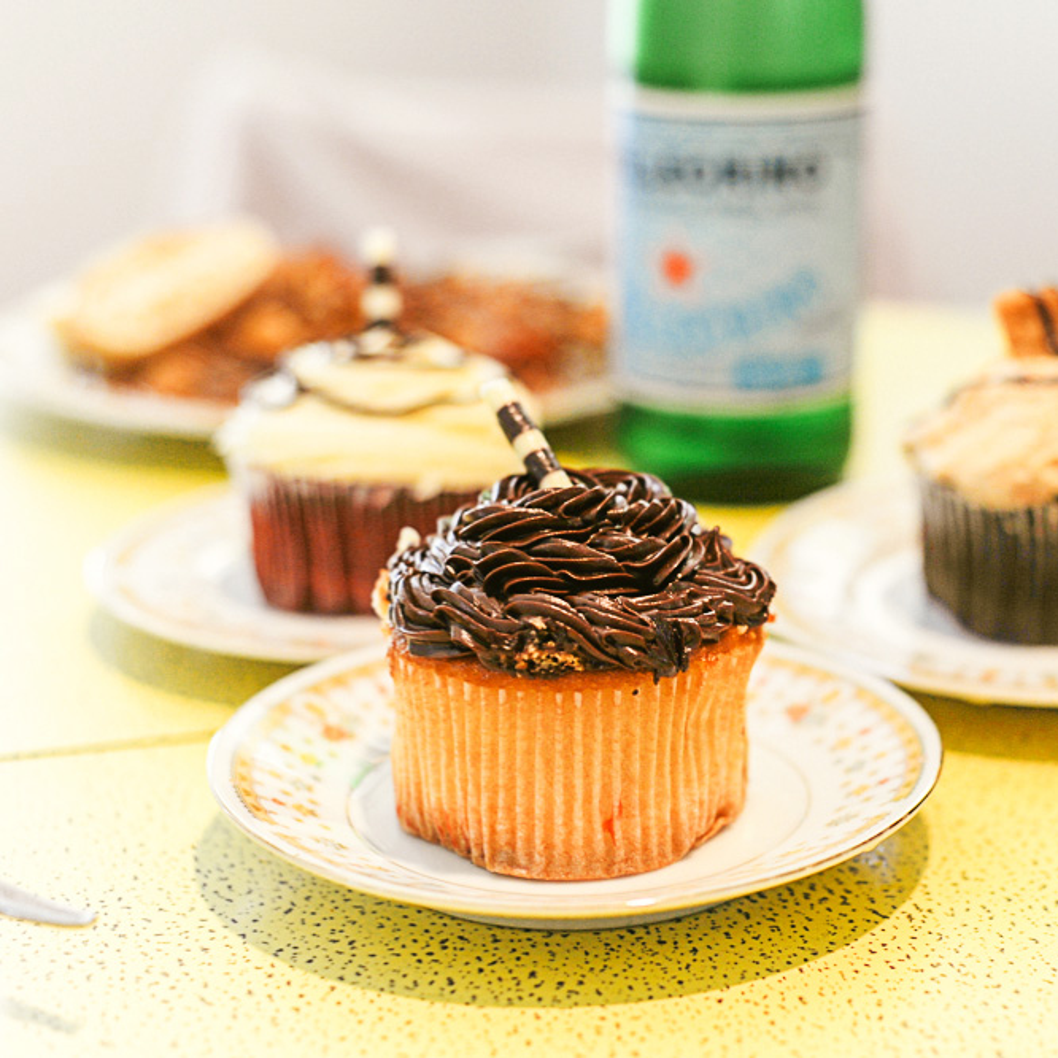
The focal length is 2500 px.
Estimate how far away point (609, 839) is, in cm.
49.6
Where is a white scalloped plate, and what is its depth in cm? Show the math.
Location: (780, 828)
Endpoints: (221, 803), (933, 783)
Apparent size = √((933 - 221)² + (803 - 783)²) = 712 px
Actual size ≈ 14.7 cm
Distance from the camera = focal length · actual size / apparent size = 2500 · 14.7 / 712 = 51.6 cm
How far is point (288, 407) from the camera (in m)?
0.649
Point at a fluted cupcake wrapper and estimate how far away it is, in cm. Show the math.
Location: (572, 760)
Endpoints: (394, 769), (747, 753)
Apparent size = √((747 - 394)² + (769 - 753)²) = 353 px
Actual size ≈ 7.0 cm
Distance from the camera = focal length · actual size / apparent size = 2500 · 7.0 / 353 = 49.6 cm
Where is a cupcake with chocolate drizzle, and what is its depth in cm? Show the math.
Location: (571, 674)
Endpoints: (523, 412), (566, 879)
Apparent size = √((566 - 523)² + (879 - 412)²) = 469 px
Actual size ≈ 9.4 cm
Distance from the camera = focal length · actual size / apparent size = 2500 · 9.4 / 469 = 50.1 cm
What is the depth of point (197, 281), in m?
0.832
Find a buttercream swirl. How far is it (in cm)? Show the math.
Location: (572, 579)
Endpoints: (385, 588), (766, 575)
Apparent size = √((766 - 385)² + (588 - 575)²) = 381 px
Actual size ≈ 7.6 cm
Distance from the camera = focal length · actual size / apparent size = 2500 · 7.6 / 381 = 49.9 cm
